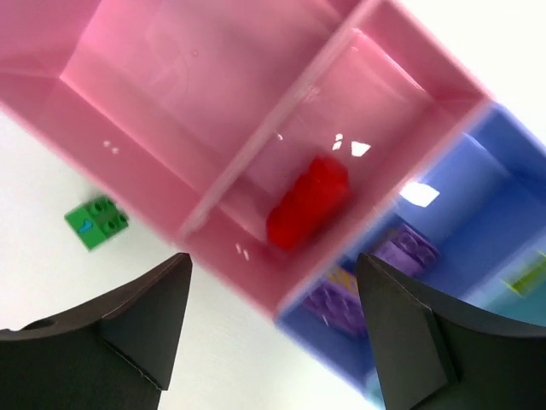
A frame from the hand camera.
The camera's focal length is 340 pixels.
How far is the red lego located at (307, 201) from me, looking through this camera? Roughly is fine. Tell me briefly.

About 213 millimetres.

How far is the spot at (239, 101) from me, looking through this camera? Roughly is fine. Tell me briefly.

About 235 millimetres.

How far is the spot at (530, 321) from me, looking through this camera? Roughly is fine. Tell me briefly.

About 230 millimetres.

How far is the spot at (497, 311) from me, looking through this camera? Roughly is fine. Tell me briefly.

About 255 millimetres.

How far is the spot at (508, 34) from me, looking through this camera? Roughly is fine. Tell me briefly.

About 210 millimetres.

